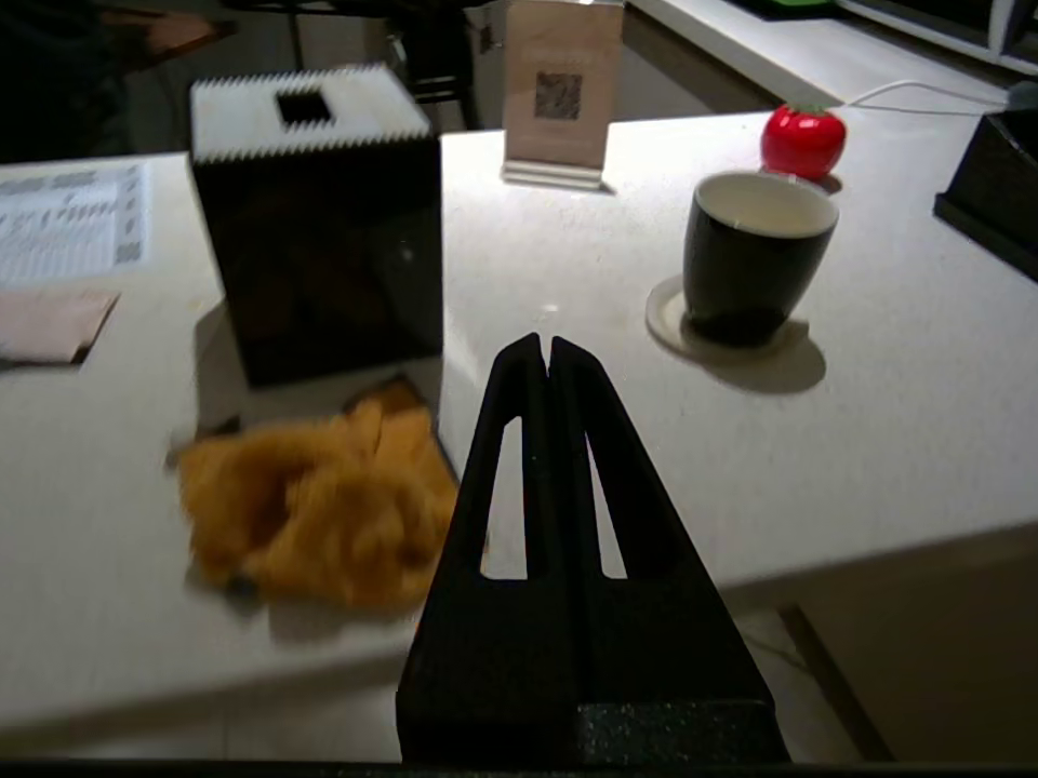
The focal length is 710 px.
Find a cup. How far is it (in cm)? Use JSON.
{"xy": [753, 254], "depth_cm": 43.2}
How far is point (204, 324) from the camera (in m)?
0.49
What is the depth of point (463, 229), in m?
0.62
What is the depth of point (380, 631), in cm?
31.1
